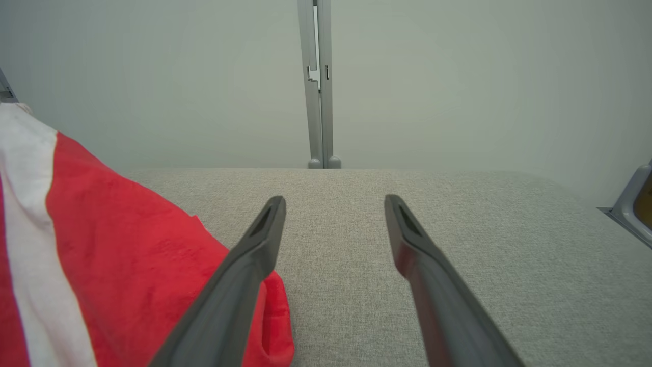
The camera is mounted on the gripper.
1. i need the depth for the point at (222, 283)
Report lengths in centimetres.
6.8 centimetres
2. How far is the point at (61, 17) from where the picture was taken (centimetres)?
53.1 centimetres
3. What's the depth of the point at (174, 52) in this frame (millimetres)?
572 millimetres
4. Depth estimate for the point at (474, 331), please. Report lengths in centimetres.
5.6 centimetres
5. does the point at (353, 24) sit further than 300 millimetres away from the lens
yes
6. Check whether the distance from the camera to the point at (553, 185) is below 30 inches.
yes
